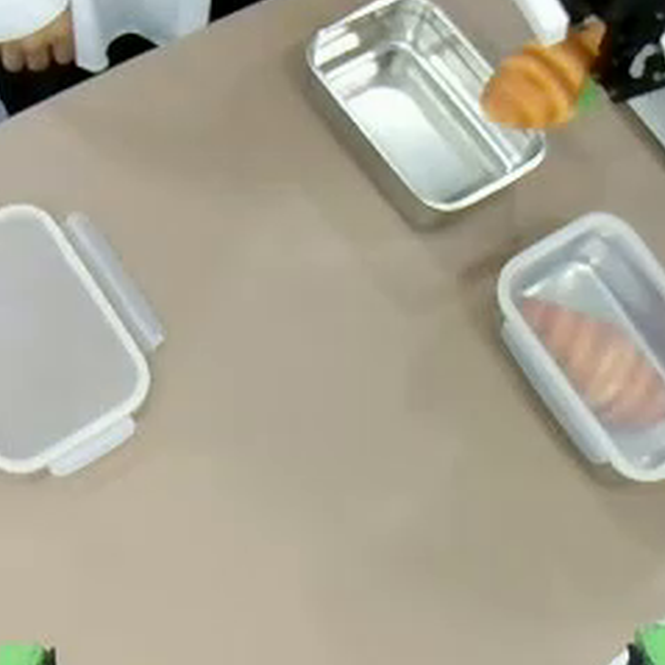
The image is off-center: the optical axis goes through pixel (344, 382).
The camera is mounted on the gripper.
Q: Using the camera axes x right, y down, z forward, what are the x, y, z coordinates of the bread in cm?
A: (13.3, -20.3, 64.3)
